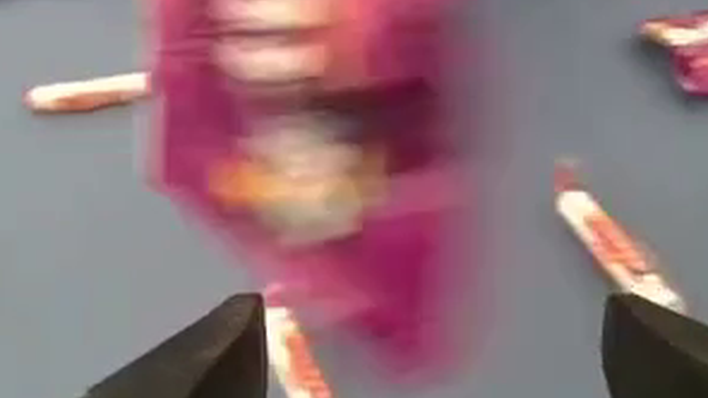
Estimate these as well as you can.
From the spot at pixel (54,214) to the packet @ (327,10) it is twenty-nine centimetres.
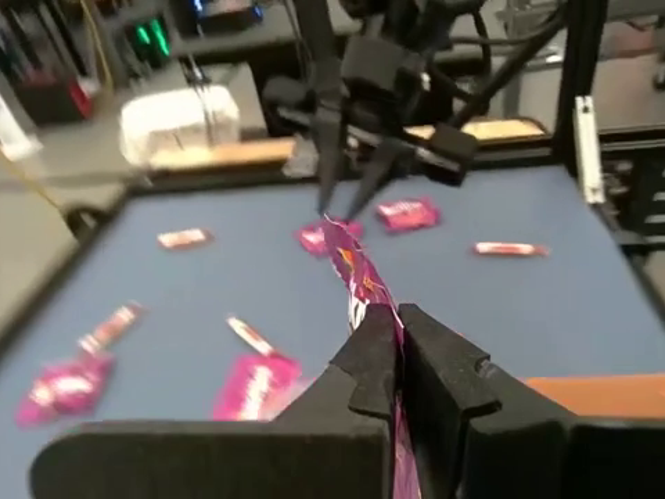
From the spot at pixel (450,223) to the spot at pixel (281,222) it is twenty-five centimetres.
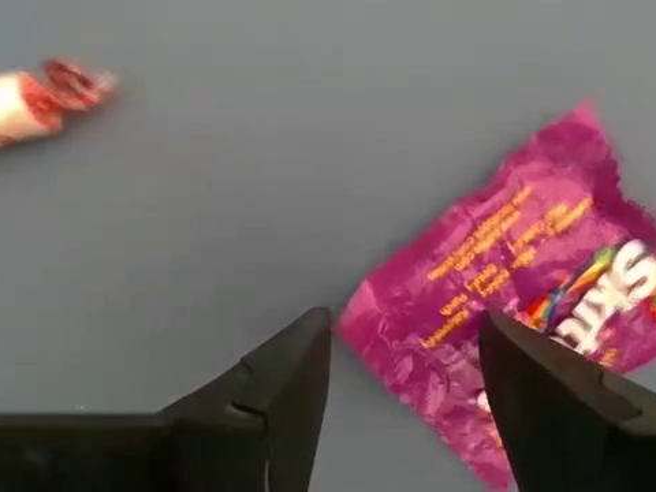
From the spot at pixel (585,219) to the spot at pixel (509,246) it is two centimetres.
